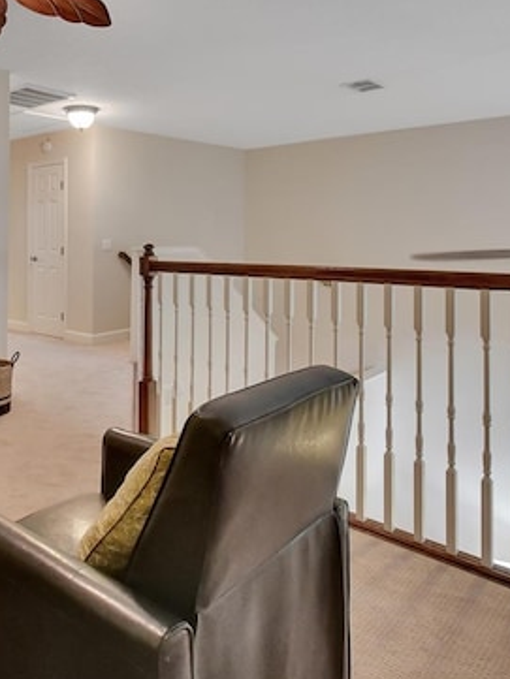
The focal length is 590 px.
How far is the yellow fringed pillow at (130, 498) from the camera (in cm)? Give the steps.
Endpoints: (165, 437), (102, 572)
Real size ~ 28.2 cm
Apparent size = sqrt((165 - 102)**2 + (572 - 437)**2) = 149 px
Distance = focal length * real size / apparent size = 590 * 28.2 / 149 = 111.7 cm
